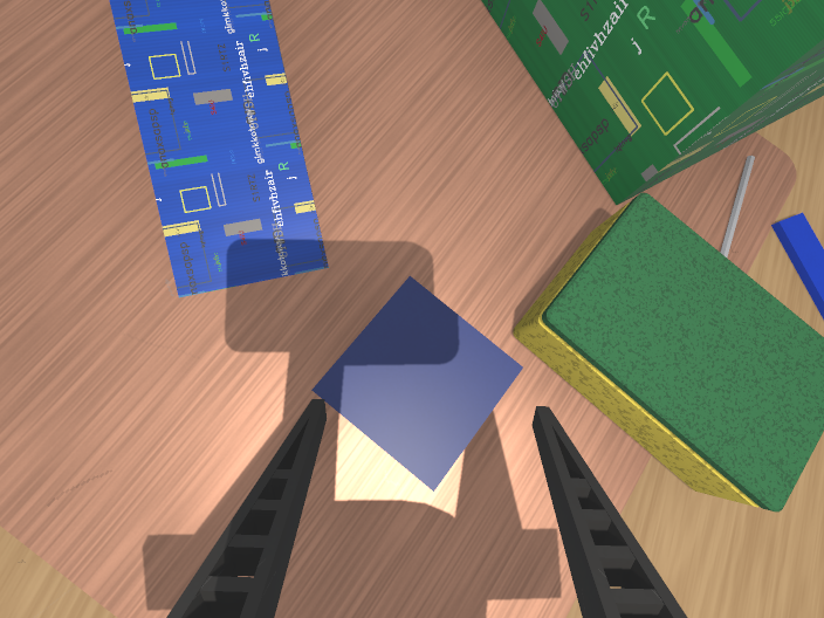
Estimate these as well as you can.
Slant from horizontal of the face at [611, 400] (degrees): 90°
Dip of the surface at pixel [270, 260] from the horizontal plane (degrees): 12°
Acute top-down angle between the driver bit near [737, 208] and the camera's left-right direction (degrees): 65°
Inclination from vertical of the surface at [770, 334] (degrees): 90°
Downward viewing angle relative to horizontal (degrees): 76°
